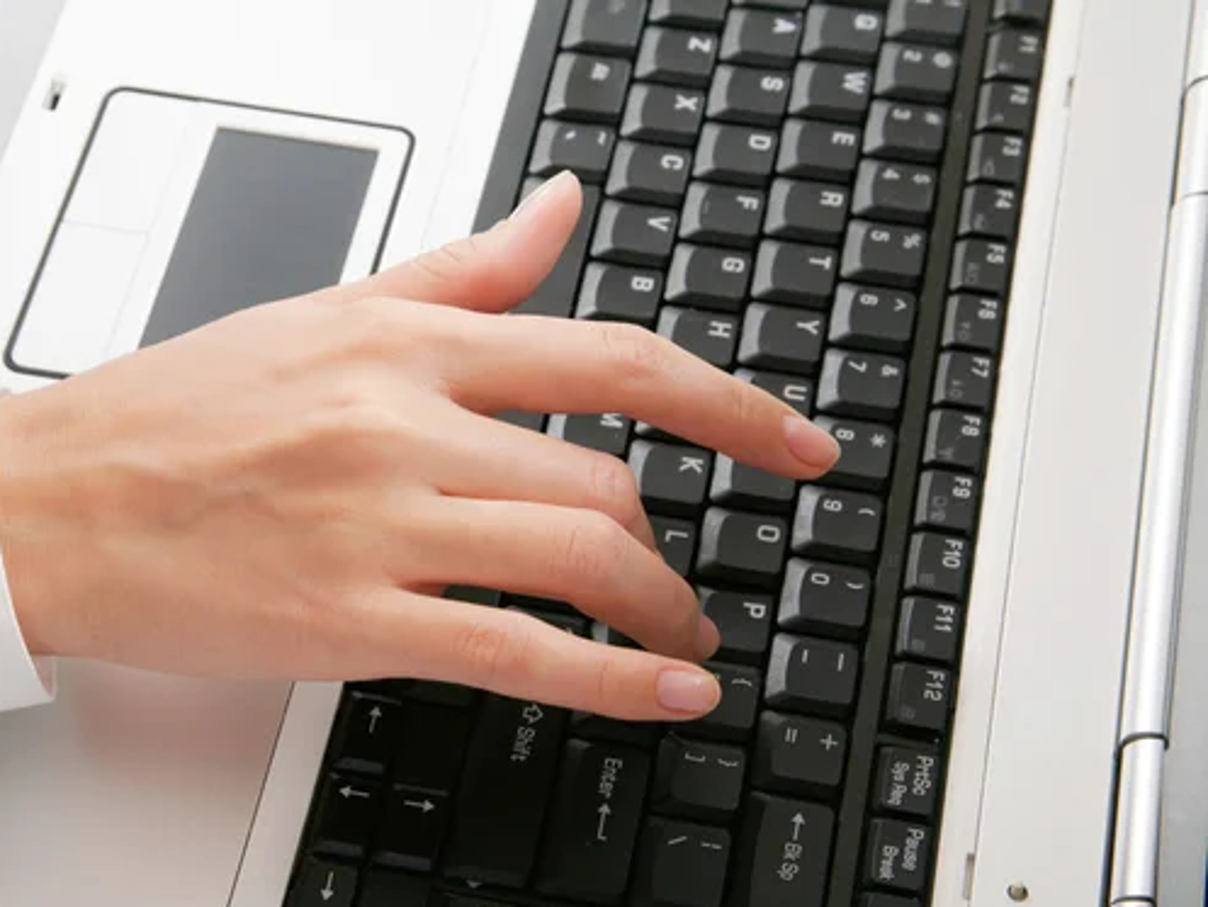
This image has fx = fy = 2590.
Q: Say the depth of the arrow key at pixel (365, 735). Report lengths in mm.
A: 600 millimeters
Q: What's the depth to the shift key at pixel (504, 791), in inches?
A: 23.3 inches
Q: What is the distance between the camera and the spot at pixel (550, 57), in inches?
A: 26.9 inches
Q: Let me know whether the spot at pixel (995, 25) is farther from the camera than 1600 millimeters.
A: no
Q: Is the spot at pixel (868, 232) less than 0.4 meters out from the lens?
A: no
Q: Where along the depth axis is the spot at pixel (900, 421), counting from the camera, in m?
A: 0.634 meters
